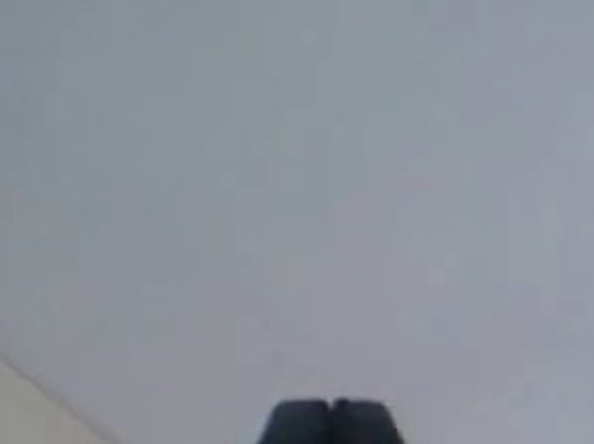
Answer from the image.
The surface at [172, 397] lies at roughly 28.1 in from the camera.
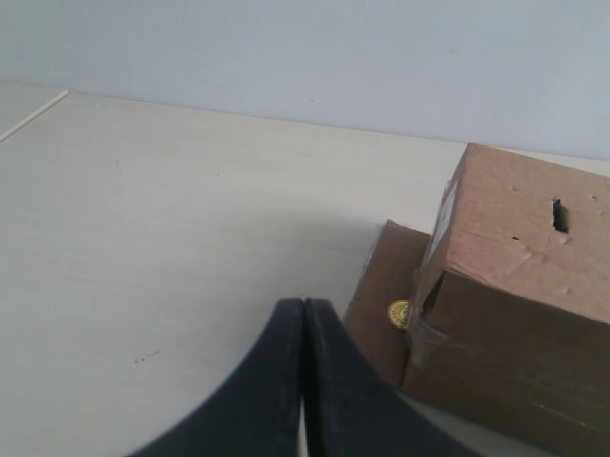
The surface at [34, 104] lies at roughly 25.3 in from the camera.
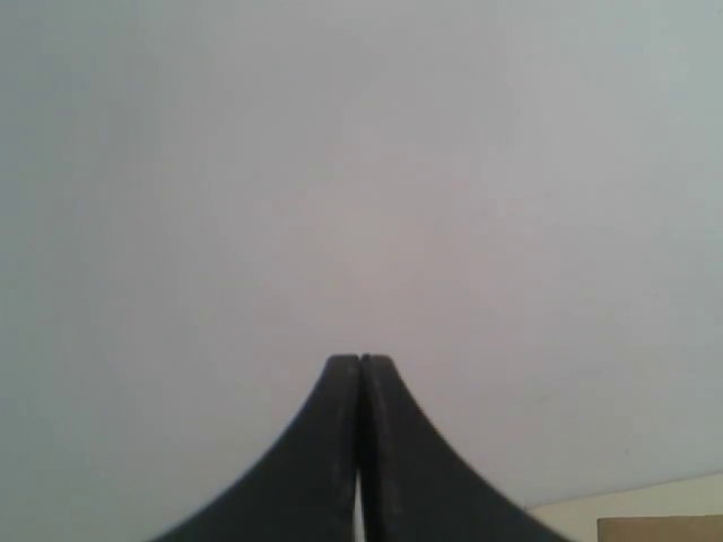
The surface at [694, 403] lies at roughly 26.0 in from the camera.
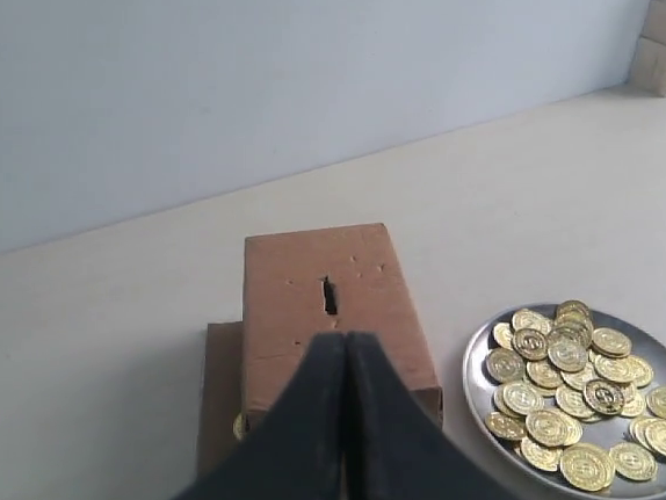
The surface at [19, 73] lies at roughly 23.5 in from the camera.
